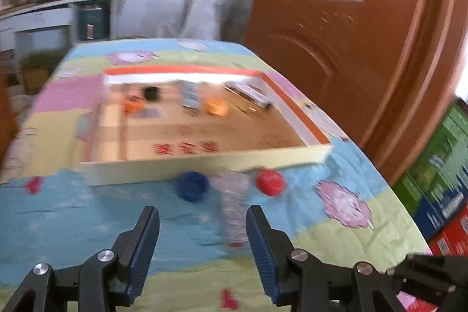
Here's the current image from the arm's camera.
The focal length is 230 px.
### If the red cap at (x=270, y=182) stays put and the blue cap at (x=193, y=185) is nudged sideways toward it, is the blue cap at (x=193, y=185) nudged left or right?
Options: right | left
right

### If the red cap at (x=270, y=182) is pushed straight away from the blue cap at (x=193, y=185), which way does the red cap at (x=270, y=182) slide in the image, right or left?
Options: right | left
right

